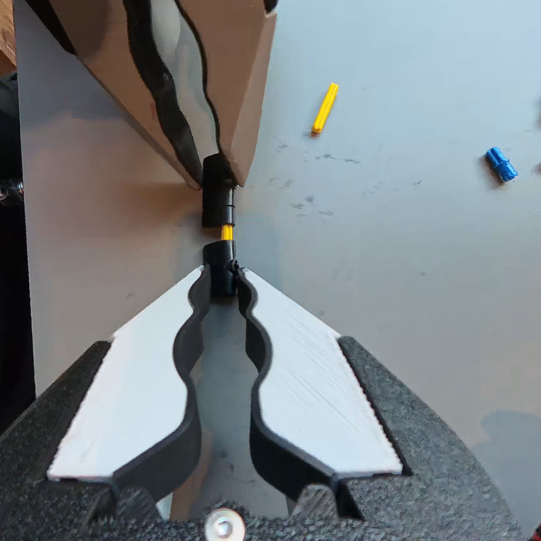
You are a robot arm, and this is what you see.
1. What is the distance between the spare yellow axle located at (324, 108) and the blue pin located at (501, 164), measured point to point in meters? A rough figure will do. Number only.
0.08
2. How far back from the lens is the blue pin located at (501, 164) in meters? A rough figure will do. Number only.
0.17
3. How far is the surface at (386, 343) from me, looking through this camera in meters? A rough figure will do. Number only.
0.15
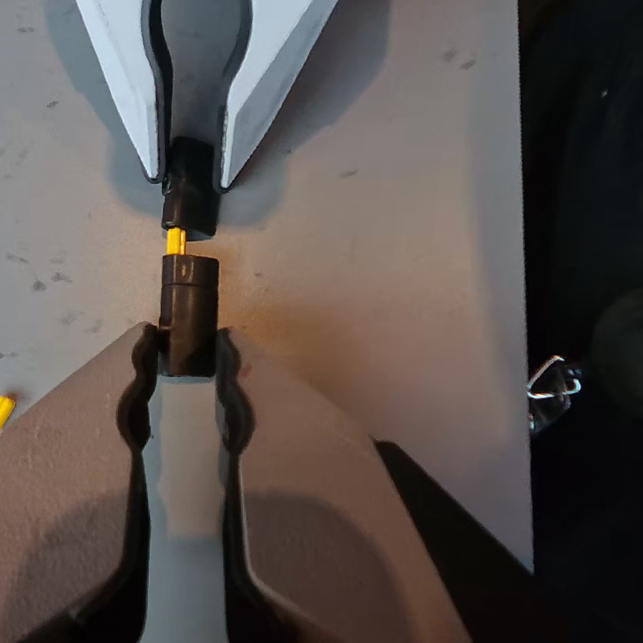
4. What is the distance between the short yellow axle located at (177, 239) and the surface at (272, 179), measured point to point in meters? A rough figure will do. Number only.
0.03
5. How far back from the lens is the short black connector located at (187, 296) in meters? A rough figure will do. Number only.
0.15
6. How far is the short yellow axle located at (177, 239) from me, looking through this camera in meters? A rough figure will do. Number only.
0.15
